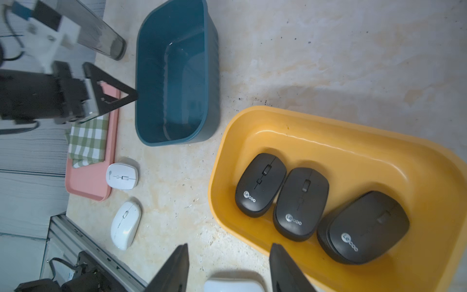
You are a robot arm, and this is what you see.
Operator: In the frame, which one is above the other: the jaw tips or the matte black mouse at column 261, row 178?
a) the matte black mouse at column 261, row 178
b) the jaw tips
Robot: a
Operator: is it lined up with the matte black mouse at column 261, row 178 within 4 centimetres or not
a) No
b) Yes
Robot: a
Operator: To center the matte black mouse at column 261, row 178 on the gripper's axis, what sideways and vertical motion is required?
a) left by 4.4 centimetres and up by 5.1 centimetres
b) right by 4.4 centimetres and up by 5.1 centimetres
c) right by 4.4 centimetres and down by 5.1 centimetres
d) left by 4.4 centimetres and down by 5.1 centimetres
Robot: c
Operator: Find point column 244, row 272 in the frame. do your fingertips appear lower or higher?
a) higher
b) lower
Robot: a
